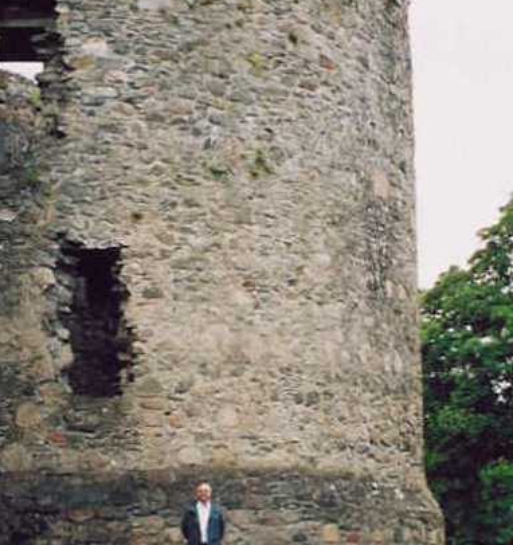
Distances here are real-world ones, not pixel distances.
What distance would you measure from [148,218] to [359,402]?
302 cm

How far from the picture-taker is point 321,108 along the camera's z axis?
1520 cm

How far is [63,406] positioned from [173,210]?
223 centimetres

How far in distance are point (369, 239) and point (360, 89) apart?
1.71 metres

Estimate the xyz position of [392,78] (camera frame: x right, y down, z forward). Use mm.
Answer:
(1628, -2318, 16798)

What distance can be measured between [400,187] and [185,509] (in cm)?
527

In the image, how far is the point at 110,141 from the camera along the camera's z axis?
14185mm

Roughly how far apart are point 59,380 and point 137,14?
152 inches

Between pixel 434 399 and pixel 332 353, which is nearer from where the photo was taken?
pixel 332 353

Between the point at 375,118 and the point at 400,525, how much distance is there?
460 centimetres

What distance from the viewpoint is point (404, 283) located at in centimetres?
1647

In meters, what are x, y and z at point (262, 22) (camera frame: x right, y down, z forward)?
(0.06, -2.66, 14.97)

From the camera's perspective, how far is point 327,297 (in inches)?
581

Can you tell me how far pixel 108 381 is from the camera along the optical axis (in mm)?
14099

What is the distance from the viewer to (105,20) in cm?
1443

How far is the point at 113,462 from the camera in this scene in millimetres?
13494

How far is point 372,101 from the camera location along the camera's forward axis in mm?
16121

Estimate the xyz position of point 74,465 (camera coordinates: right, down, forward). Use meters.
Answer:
(-1.73, 1.84, 13.51)

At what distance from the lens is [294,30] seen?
596 inches

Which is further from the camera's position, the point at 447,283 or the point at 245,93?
the point at 447,283

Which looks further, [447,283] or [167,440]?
[447,283]
